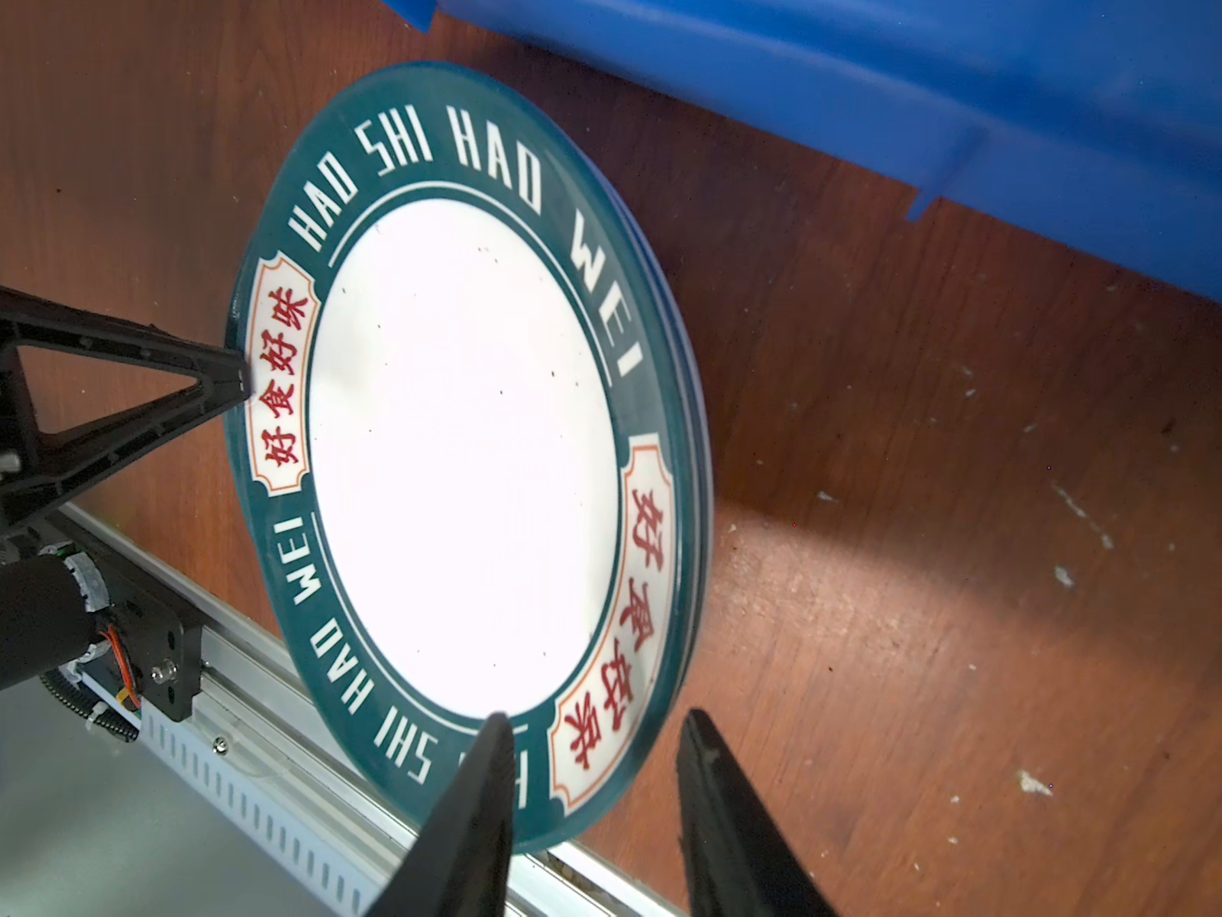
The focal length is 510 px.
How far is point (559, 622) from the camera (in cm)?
13.8
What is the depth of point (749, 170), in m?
0.14
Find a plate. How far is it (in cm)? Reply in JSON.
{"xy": [470, 456], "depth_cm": 15.6}
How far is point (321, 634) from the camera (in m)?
0.20
